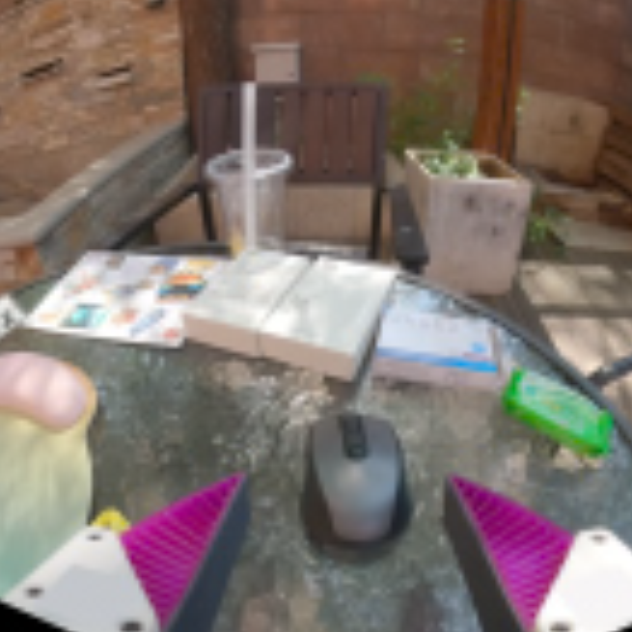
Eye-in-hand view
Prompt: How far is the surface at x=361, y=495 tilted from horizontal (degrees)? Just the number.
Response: 15

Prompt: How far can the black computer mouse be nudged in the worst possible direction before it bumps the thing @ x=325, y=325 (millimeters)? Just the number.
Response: 56

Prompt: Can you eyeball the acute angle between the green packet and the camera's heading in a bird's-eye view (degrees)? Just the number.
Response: 47

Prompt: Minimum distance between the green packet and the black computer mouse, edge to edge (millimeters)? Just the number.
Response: 93

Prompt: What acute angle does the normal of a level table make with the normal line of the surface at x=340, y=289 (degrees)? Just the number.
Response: 2

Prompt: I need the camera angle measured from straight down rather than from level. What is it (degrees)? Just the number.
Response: 53

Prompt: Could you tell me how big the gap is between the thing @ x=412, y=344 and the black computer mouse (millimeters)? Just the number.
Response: 64

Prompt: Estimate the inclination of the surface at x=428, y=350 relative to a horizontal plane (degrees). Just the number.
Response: 1

